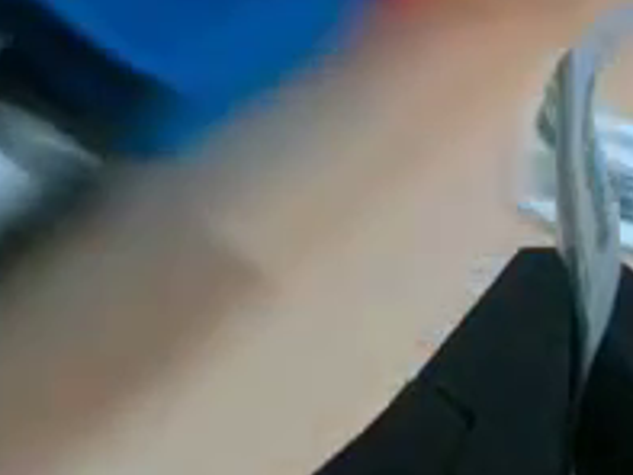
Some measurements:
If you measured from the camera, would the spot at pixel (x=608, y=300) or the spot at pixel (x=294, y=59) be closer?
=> The spot at pixel (x=608, y=300)
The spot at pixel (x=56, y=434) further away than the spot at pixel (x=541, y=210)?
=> No
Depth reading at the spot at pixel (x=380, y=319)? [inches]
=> 12.1 inches
